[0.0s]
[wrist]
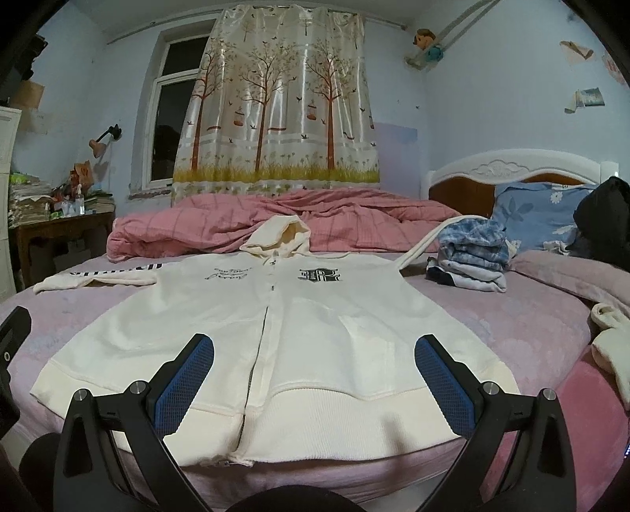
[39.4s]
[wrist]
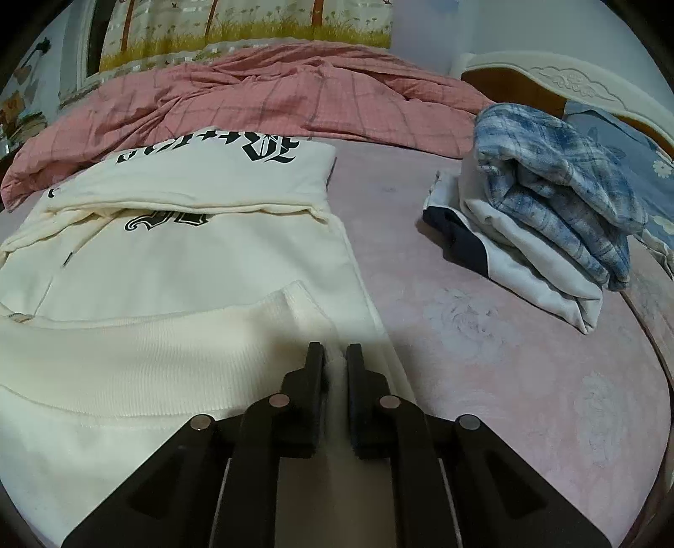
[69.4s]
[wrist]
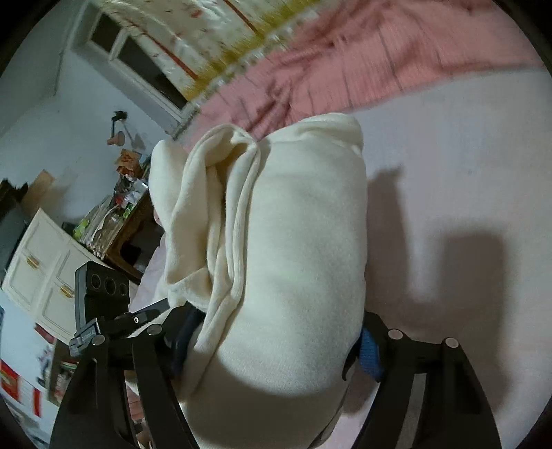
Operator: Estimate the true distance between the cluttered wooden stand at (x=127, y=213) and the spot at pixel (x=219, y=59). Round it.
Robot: Approximately 113 centimetres.
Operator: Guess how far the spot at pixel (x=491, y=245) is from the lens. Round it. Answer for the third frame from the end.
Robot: Approximately 43 centimetres.
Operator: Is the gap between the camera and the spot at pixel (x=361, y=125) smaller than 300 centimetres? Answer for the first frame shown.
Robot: Yes.
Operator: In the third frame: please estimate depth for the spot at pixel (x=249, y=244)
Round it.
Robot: Approximately 9 centimetres.
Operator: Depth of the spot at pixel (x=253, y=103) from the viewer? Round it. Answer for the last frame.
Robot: Approximately 51 centimetres.
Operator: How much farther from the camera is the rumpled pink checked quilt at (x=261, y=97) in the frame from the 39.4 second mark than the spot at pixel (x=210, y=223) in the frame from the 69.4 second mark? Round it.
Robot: 32 centimetres.
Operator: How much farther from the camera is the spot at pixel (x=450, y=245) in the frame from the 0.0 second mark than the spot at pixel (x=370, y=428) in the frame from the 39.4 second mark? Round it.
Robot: 43 centimetres.
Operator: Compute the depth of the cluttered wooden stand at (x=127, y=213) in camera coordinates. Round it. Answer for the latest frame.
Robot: Approximately 120 centimetres.
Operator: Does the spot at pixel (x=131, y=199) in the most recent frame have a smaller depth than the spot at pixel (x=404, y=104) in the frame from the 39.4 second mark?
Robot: No.
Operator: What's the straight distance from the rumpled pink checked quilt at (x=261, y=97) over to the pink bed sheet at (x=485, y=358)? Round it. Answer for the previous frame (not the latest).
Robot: Approximately 58 centimetres.
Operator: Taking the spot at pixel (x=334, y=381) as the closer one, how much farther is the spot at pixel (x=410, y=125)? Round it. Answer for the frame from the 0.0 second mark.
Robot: Approximately 137 centimetres.
